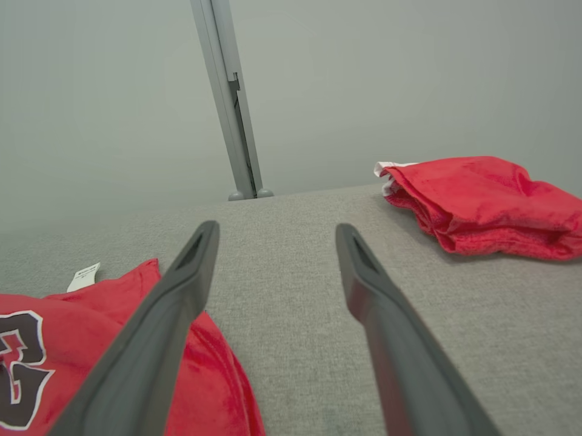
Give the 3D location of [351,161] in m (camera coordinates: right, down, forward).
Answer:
(0.135, -0.125, 0.659)

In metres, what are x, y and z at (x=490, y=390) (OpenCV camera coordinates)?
(0.107, 0.093, 0.159)

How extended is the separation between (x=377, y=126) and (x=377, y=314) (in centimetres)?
60.4

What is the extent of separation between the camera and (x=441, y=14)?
0.515 metres

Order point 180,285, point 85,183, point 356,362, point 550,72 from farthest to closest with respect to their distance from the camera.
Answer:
point 85,183 > point 550,72 > point 356,362 > point 180,285

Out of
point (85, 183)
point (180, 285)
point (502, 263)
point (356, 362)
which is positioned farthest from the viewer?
point (85, 183)

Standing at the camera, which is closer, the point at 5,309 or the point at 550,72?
the point at 5,309

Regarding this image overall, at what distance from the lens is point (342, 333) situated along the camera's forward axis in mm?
198

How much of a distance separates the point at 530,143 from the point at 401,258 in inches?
22.96

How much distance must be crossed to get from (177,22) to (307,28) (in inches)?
9.46

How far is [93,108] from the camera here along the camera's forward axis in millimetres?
601

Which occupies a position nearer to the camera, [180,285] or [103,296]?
[180,285]

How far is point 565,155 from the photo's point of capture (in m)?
0.632

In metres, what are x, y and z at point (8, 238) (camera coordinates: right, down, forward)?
(-0.414, 0.030, 0.408)

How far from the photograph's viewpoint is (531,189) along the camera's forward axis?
29.9 cm

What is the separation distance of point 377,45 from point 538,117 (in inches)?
14.42

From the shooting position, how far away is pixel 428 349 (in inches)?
2.55

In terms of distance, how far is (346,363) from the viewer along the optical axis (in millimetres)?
180

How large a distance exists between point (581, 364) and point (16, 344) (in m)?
0.353

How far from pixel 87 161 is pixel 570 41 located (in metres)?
1.011

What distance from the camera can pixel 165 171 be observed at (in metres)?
0.672

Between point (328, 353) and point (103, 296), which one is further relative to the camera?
point (103, 296)

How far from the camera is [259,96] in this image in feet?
1.939
